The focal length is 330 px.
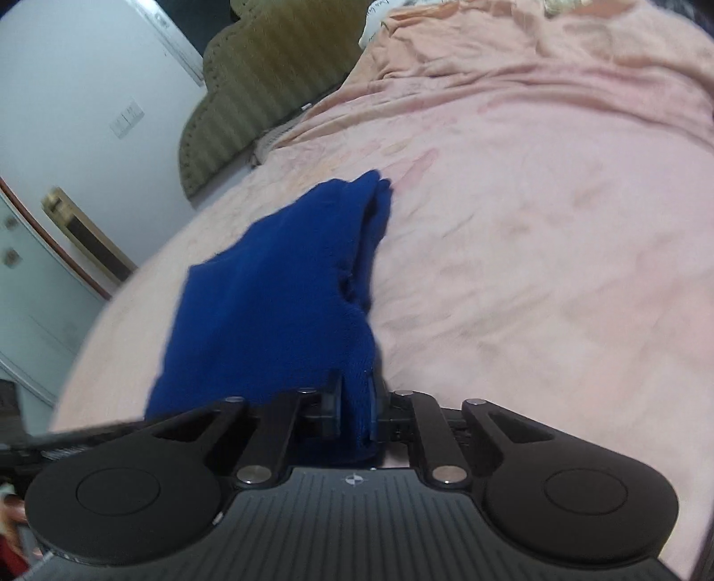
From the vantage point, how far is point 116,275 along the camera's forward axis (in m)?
1.210

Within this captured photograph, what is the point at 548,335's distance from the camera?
12.4 centimetres

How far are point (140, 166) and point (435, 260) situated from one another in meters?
1.589

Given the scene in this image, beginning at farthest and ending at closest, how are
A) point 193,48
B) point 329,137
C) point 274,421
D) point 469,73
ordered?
1. point 193,48
2. point 329,137
3. point 469,73
4. point 274,421

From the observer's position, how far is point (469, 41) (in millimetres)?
410

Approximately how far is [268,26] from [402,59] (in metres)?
1.035

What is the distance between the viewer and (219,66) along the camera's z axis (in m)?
1.106

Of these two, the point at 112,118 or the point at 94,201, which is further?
the point at 94,201

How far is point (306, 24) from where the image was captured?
1106 mm

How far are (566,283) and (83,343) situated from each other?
5.584ft

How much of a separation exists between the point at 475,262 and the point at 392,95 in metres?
0.364

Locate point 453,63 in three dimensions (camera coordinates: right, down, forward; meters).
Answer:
(0.138, -0.328, 0.361)

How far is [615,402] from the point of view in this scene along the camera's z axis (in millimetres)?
91

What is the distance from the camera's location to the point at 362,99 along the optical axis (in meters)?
0.479

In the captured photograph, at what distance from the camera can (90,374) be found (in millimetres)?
512

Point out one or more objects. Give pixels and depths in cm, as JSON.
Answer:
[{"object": "sheet", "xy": [535, 223], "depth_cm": 16.4}, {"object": "green striped headboard", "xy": [267, 80], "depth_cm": 121.1}, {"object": "wall switch", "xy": [127, 117], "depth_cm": 109.6}]

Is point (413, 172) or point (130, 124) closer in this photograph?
point (413, 172)

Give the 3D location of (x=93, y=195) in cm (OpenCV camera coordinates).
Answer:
(-127.1, -50.5, 119.3)
